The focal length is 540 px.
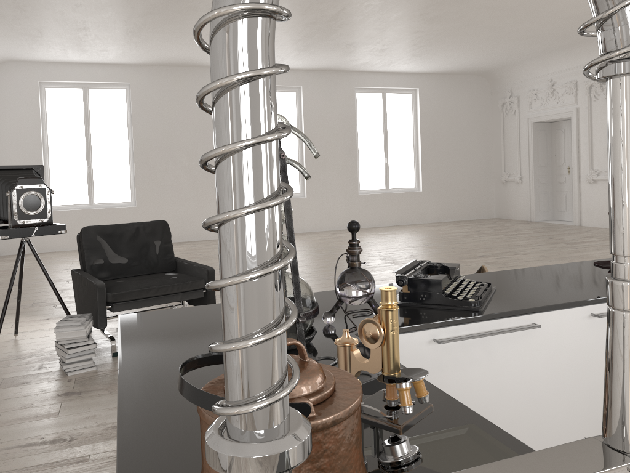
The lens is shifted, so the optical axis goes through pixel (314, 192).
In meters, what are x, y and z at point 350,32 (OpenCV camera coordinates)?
(0.62, -2.82, 9.58)

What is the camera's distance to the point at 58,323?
12.7 ft

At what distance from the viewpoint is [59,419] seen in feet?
10.2

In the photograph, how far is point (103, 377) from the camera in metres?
3.76

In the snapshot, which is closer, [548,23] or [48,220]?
[48,220]

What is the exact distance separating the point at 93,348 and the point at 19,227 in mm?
1176

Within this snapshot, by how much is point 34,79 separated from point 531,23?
31.1ft

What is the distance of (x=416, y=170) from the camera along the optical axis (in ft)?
46.0

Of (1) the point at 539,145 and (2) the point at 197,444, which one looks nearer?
(2) the point at 197,444

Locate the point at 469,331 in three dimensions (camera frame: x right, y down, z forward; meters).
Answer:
(0.47, 0.42, 1.66)

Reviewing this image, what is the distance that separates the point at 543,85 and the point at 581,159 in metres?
2.09

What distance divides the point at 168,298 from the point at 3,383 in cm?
125

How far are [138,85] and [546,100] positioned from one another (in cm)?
926

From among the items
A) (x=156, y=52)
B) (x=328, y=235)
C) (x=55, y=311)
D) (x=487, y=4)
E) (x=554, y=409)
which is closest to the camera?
(x=554, y=409)

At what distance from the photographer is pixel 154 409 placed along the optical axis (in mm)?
1076

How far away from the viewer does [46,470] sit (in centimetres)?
256

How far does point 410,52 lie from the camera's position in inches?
447

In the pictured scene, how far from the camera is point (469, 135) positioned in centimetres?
1437

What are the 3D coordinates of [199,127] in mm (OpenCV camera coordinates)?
(-2557, -1435, 11991)

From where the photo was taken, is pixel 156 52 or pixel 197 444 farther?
pixel 156 52

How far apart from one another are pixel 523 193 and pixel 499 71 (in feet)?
10.3

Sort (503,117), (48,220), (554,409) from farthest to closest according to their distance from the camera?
1. (503,117)
2. (48,220)
3. (554,409)

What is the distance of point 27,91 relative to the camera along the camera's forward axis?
35.6 feet
